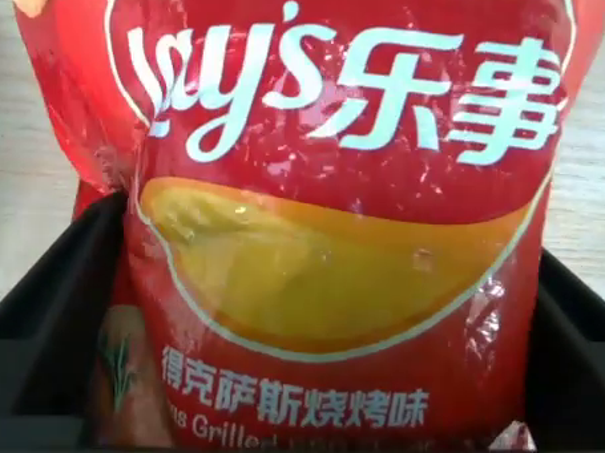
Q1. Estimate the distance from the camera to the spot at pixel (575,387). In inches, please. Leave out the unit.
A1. 3.1

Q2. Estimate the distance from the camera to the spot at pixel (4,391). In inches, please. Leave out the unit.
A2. 2.4

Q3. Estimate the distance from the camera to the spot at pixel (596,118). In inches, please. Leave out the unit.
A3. 6.5

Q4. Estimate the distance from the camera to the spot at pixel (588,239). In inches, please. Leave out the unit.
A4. 6.5

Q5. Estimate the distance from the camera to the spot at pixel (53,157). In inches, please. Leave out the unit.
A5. 5.7

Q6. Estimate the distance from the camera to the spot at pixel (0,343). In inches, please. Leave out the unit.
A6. 2.7

